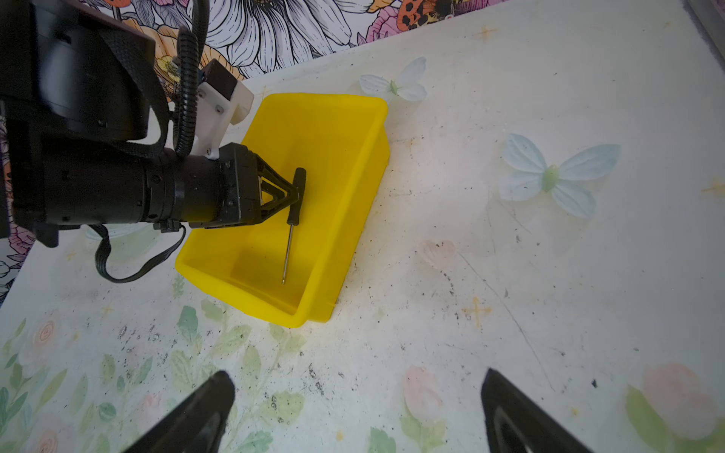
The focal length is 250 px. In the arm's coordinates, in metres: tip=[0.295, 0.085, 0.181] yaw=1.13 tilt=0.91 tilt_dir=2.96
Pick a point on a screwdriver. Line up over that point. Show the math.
Screwdriver: at (300, 173)
Spot straight below the gripper: (409, 363)
Gap right in the image ≈ -0.127 m
Gap up in the image ≈ 0.222 m
Image right, in the arm's axes = (cos(yaw), sin(yaw)) = (cos(1.13), sin(1.13)) = (0.427, 0.904)
Image up, in the arm's axes = (-sin(yaw), cos(yaw)) = (-0.904, 0.427)
Move = gap right * image right + gap up * image up = -0.127 * (0.427, 0.904) + 0.222 * (-0.904, 0.427) = (-0.255, -0.020) m
Goal = tip + move = (0.295, 0.085) + (-0.255, -0.020) = (0.040, 0.065) m
Distance to move = sqrt((-0.255)^2 + (-0.020)^2) = 0.256 m
Lined up already (within 0.02 m)? 0.256 >= 0.02, so no
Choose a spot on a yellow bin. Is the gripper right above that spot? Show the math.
Yellow bin: at (321, 133)
Spot straight below the gripper: (409, 363)
Gap right in the image ≈ -0.097 m
Gap up in the image ≈ 0.275 m
Image right, in the arm's axes = (cos(yaw), sin(yaw)) = (cos(1.13), sin(1.13)) = (0.427, 0.904)
Image up, in the arm's axes = (-sin(yaw), cos(yaw)) = (-0.904, 0.427)
Move = gap right * image right + gap up * image up = -0.097 * (0.427, 0.904) + 0.275 * (-0.904, 0.427) = (-0.290, 0.030) m
Goal = tip + move = (0.295, 0.085) + (-0.290, 0.030) = (0.005, 0.115) m
Distance to move = sqrt((-0.290)^2 + 0.030^2) = 0.292 m
Lined up (within 0.02 m)? 0.292 >= 0.02, so no
